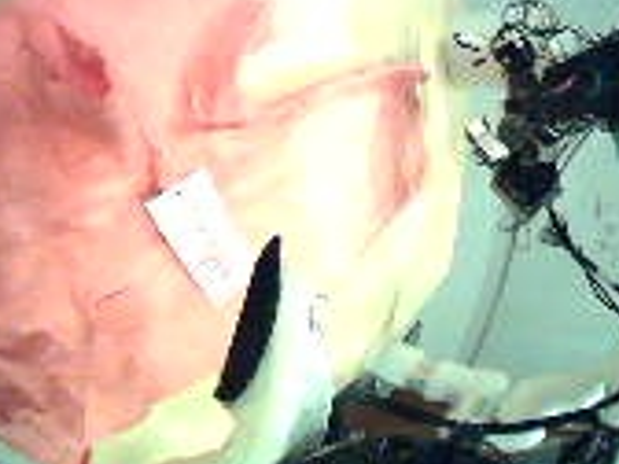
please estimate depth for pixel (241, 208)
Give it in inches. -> approximately 8.0 inches
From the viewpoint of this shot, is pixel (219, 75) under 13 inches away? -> yes
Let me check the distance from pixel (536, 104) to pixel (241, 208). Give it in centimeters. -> approximately 28.0 centimeters
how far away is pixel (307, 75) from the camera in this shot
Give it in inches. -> approximately 8.9 inches
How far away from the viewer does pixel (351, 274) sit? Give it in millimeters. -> approximately 406 millimeters
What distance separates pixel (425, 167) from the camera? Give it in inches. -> approximately 19.0 inches
